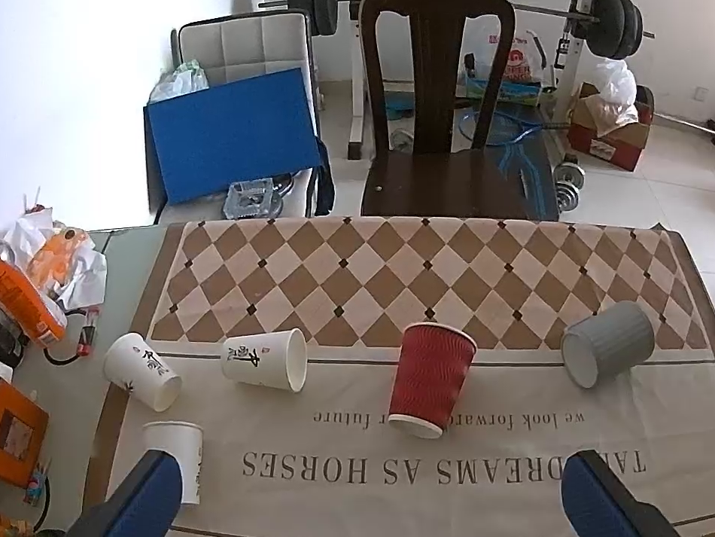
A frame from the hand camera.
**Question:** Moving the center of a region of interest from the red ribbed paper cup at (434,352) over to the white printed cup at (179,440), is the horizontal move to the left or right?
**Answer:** Left

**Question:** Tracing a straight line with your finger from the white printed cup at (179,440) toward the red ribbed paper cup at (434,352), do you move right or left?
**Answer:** Right

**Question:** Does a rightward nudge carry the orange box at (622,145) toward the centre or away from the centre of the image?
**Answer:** Away from the centre

